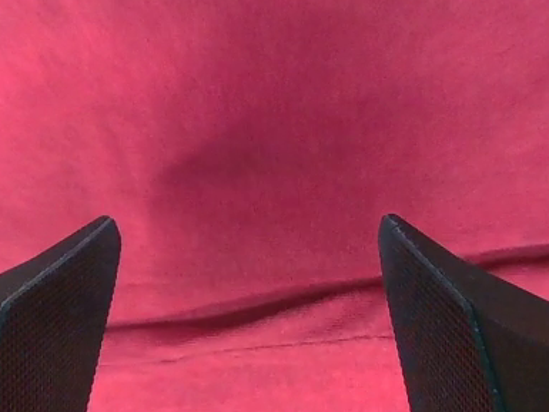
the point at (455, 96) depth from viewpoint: 6 inches
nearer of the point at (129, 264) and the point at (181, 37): The point at (181, 37)
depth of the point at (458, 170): 6 inches
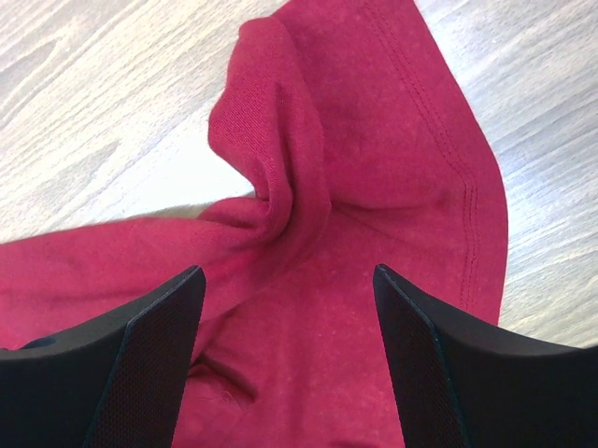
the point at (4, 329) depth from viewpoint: 11 inches
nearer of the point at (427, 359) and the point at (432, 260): The point at (427, 359)
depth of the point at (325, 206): 8 inches
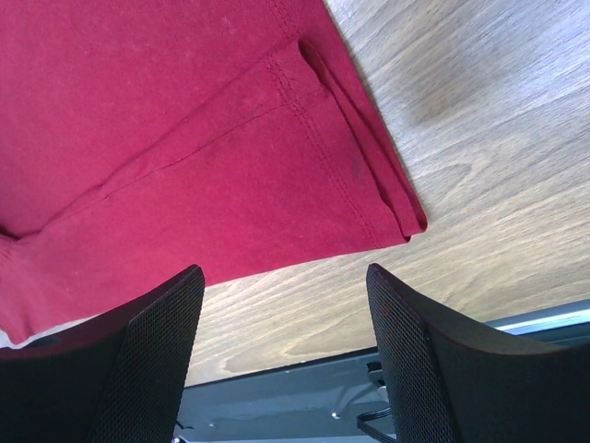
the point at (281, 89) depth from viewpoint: 8 inches
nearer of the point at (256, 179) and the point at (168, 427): The point at (168, 427)
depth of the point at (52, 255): 15 inches
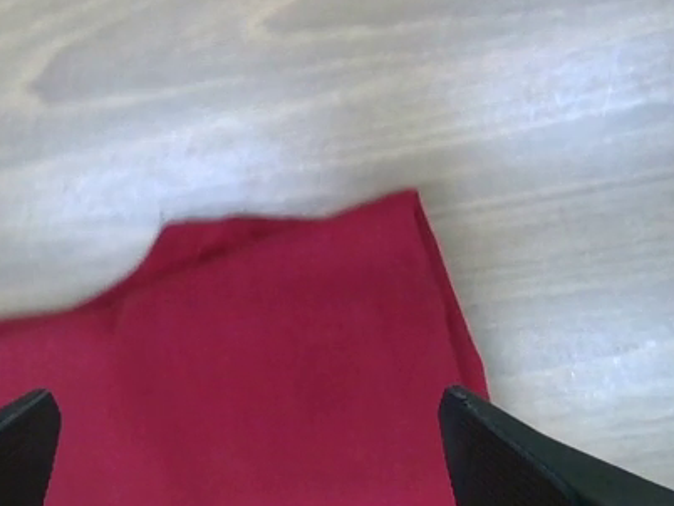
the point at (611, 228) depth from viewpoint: 10 inches
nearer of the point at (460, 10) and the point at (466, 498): The point at (466, 498)
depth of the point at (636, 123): 10 inches
